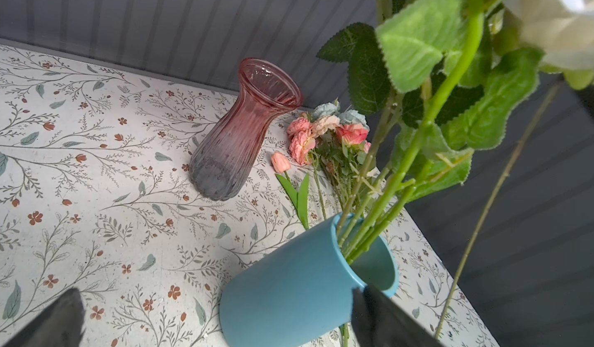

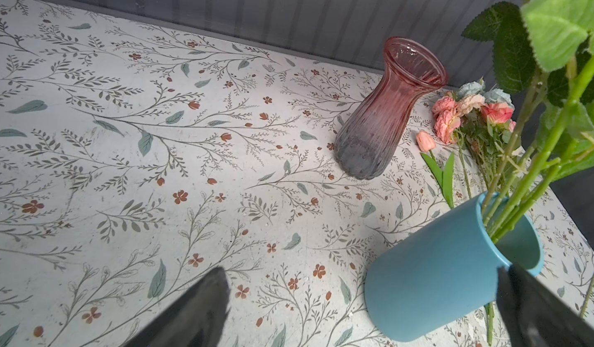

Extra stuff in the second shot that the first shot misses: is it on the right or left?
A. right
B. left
B
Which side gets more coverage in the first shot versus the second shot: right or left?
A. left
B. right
B
